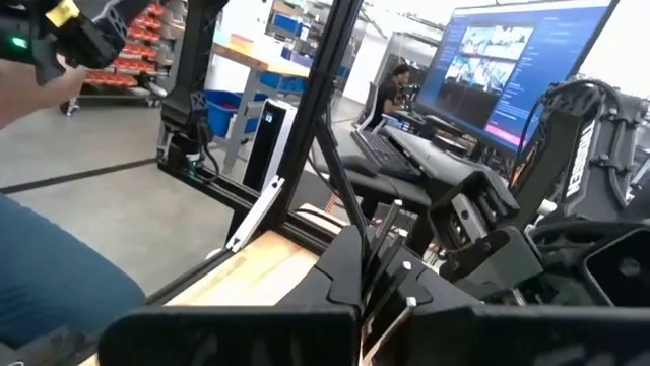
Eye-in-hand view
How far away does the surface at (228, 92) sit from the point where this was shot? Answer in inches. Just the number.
100.7
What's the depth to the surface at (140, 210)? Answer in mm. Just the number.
1958
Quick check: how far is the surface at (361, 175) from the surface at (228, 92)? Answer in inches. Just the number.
77.3
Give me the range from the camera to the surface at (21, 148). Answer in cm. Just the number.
207.9
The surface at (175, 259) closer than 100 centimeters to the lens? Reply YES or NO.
NO
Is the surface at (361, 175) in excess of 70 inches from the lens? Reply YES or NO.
NO
